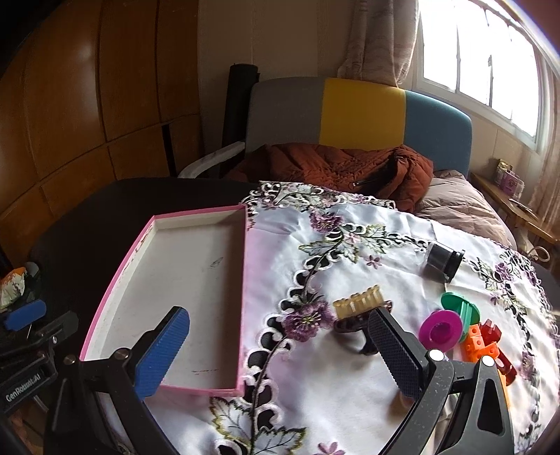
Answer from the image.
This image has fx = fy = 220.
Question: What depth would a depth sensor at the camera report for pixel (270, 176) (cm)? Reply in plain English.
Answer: The distance between the lens and pixel (270, 176) is 71.8 centimetres.

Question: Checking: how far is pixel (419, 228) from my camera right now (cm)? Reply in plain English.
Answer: Pixel (419, 228) appears at a camera distance of 37.9 centimetres.

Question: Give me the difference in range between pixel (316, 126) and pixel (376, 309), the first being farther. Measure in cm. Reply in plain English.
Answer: The additional distance from the camera to pixel (316, 126), beyond pixel (376, 309), is 74.1 centimetres.

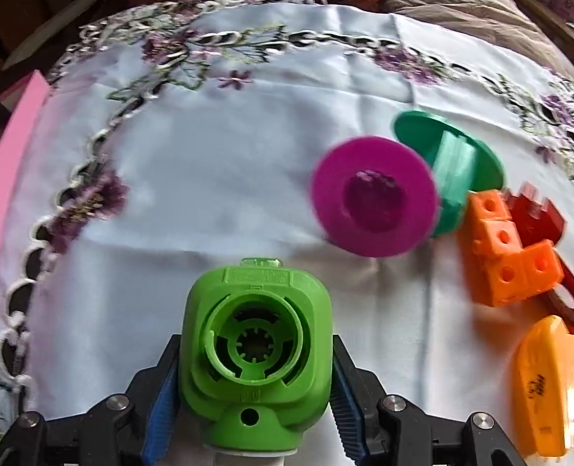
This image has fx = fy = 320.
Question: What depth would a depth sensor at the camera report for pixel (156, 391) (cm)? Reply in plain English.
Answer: The distance between the lens and pixel (156, 391) is 7.5 centimetres.

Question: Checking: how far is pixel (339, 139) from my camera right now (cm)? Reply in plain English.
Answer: Pixel (339, 139) appears at a camera distance of 18.5 centimetres.

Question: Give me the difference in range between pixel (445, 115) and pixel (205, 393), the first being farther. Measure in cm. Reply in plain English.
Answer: The additional distance from the camera to pixel (445, 115), beyond pixel (205, 393), is 12.8 centimetres.

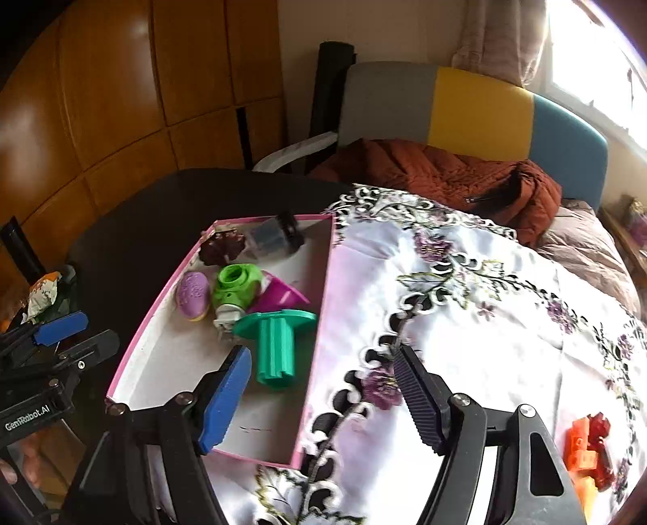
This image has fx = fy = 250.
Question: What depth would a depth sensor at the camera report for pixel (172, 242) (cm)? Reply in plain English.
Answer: The distance between the lens and pixel (172, 242) is 37.0 centimetres.

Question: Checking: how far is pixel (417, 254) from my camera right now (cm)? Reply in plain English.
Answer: Pixel (417, 254) appears at a camera distance of 32.0 centimetres.

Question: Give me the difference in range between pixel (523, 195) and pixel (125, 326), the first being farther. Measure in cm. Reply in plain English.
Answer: The additional distance from the camera to pixel (523, 195), beyond pixel (125, 326), is 18.3 centimetres.

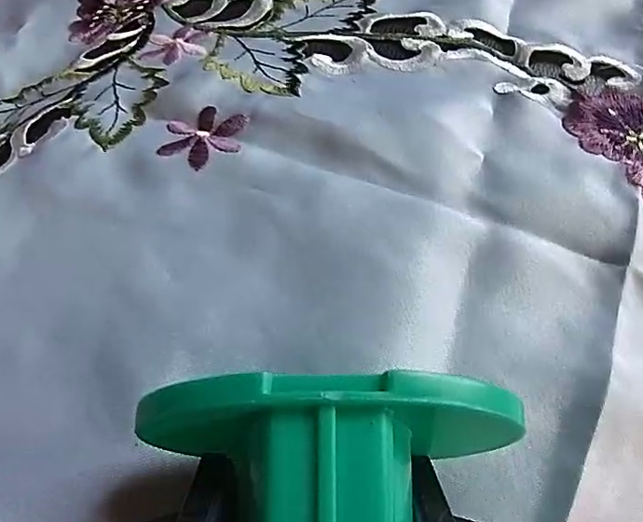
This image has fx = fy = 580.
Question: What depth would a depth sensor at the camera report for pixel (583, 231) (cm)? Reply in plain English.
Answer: The distance between the lens and pixel (583, 231) is 15.5 centimetres.

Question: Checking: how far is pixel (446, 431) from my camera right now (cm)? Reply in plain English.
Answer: Pixel (446, 431) appears at a camera distance of 10.0 centimetres.

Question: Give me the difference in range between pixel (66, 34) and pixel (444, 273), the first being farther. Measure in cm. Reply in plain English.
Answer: The additional distance from the camera to pixel (66, 34), beyond pixel (444, 273), is 8.8 centimetres.

